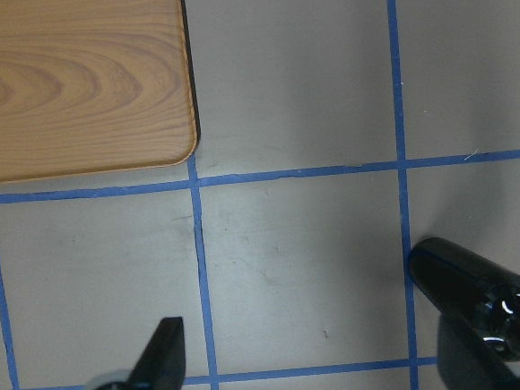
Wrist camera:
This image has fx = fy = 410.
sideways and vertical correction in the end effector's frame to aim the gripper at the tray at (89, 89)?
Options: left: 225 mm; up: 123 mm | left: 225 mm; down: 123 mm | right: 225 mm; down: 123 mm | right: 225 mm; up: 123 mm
left: 225 mm; up: 123 mm
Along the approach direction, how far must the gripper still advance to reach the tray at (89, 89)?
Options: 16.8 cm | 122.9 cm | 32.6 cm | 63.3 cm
32.6 cm
